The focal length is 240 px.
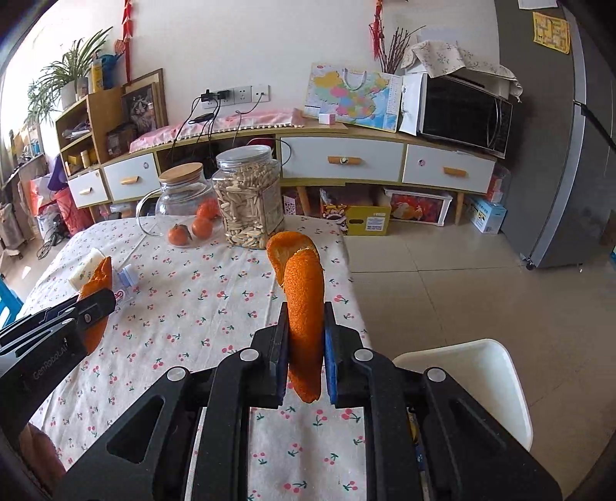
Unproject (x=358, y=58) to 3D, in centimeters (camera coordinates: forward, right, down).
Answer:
(78.8, 22.7, -87.1)

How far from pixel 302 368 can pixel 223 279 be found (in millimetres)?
262

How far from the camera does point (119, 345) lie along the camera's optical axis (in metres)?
0.22

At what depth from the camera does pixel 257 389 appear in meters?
0.07

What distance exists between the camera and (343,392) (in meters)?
0.07

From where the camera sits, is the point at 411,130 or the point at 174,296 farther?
the point at 411,130

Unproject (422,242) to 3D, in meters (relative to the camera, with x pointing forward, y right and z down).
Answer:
(0.929, 0.486, -0.039)

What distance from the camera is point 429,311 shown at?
656 mm

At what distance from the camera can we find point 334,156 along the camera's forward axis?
0.85 meters

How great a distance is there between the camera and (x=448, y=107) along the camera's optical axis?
649 millimetres

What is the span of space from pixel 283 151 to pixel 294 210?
0.30 m

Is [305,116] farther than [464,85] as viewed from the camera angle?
Yes

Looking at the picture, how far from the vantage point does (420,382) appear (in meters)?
0.07

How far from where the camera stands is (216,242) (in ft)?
1.30

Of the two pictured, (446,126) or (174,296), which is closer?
(174,296)

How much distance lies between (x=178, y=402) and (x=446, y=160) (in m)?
1.07

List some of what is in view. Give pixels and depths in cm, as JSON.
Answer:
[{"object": "white chair", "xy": [481, 370], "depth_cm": 28.7}]

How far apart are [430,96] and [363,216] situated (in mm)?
549
